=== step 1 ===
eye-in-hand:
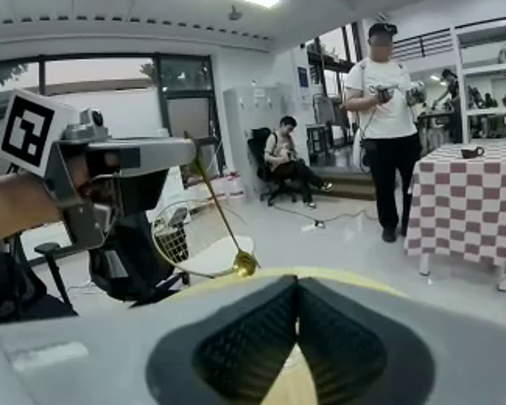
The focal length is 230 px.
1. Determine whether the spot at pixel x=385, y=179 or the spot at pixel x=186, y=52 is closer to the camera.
the spot at pixel x=385, y=179
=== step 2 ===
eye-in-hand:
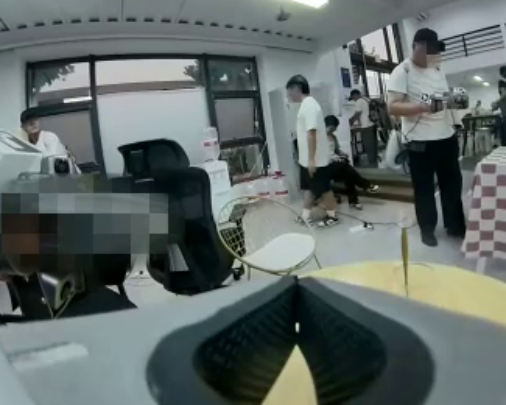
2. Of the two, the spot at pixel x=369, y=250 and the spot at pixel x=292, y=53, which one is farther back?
the spot at pixel x=292, y=53
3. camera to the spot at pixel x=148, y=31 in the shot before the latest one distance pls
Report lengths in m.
2.89 m
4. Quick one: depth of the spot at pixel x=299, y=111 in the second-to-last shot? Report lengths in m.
4.87 m
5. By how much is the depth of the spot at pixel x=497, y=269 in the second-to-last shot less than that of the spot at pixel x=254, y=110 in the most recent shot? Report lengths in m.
3.14 m
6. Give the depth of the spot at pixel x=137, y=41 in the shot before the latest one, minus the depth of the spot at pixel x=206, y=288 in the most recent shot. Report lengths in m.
1.66 m
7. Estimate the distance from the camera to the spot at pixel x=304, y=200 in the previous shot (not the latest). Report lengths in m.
3.19 m
